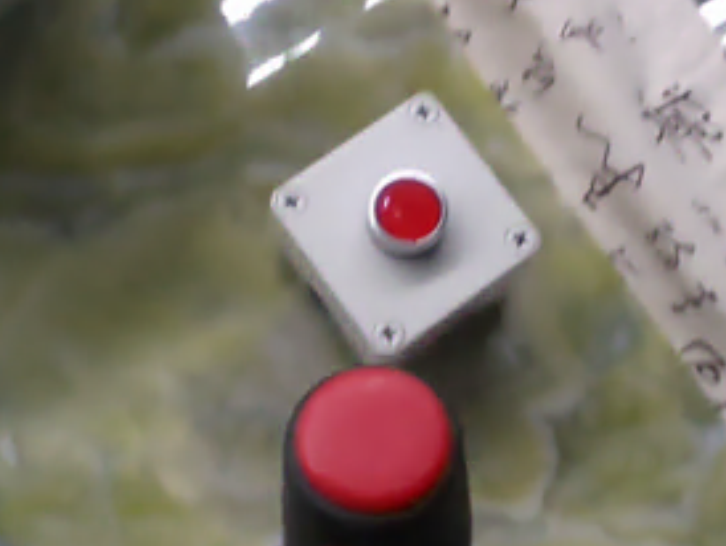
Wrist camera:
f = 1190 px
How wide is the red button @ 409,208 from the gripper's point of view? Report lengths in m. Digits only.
0.025
